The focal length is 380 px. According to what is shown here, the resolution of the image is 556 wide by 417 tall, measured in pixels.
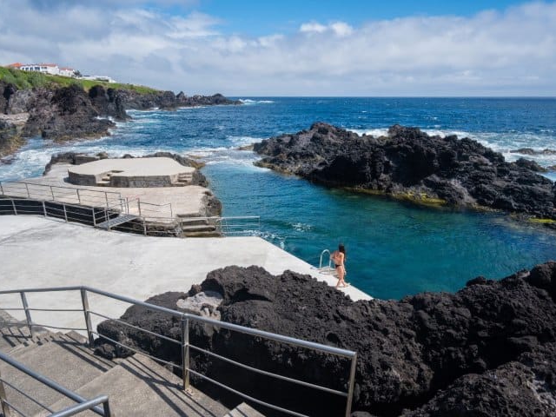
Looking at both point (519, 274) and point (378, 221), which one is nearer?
point (519, 274)

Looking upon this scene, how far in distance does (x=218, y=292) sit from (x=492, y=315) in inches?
181

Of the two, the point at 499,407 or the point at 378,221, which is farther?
the point at 378,221

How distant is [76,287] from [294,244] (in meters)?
13.4

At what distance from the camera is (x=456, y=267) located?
16148 mm

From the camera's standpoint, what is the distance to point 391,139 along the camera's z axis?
32970 mm

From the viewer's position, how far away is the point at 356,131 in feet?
221

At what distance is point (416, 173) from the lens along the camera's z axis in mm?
29041

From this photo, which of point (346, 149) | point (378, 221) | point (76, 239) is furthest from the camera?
point (346, 149)

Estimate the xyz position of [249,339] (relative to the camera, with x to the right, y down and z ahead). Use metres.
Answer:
(-0.37, 1.72, 4.98)

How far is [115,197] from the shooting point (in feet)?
61.7

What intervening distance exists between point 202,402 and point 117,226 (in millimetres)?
12314

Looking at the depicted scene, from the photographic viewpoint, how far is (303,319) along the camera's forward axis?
5.50m

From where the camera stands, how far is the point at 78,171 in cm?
2208

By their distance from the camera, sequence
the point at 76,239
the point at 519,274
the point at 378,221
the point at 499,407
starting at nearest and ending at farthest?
the point at 499,407 → the point at 519,274 → the point at 76,239 → the point at 378,221

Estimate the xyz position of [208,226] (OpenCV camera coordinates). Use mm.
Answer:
(-3049, 776, 16576)

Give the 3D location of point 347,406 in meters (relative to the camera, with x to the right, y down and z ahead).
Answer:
(0.69, 1.93, 3.70)

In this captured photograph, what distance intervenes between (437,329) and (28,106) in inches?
3320

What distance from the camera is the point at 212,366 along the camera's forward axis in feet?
17.0

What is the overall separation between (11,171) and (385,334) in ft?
116

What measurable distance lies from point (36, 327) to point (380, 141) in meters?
35.6

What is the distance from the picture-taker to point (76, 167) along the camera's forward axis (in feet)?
77.2

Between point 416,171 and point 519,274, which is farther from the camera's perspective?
point 416,171
